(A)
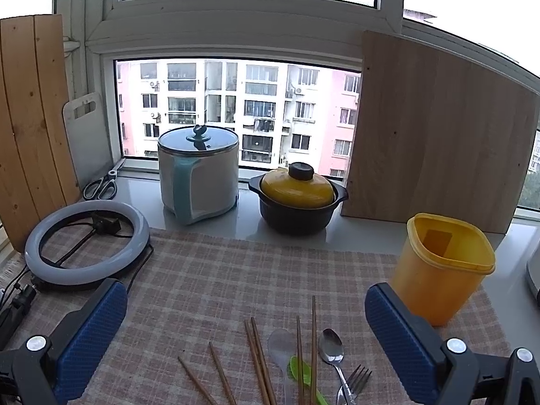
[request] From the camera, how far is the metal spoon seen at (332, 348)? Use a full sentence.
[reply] The z-distance from the camera to the metal spoon seen at (332, 348) is 13.3 in.
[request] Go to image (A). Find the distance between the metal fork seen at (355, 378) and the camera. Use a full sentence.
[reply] The range from the camera to the metal fork seen at (355, 378) is 11.6 in.
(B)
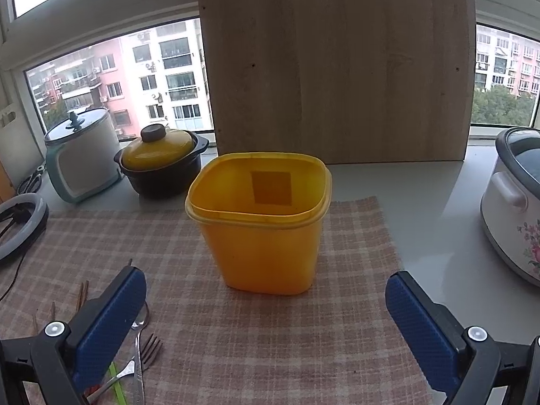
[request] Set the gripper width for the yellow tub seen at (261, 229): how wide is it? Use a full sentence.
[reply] The true width of the yellow tub seen at (261, 229) is 5.1 in.
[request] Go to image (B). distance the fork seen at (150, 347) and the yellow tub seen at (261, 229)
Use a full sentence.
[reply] Between the fork seen at (150, 347) and the yellow tub seen at (261, 229), the distance is 8.0 in.
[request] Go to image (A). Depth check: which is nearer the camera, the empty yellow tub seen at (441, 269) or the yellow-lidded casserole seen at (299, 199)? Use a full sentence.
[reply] Of the two, the empty yellow tub seen at (441, 269) and the yellow-lidded casserole seen at (299, 199), the one nearest the camera is the empty yellow tub.
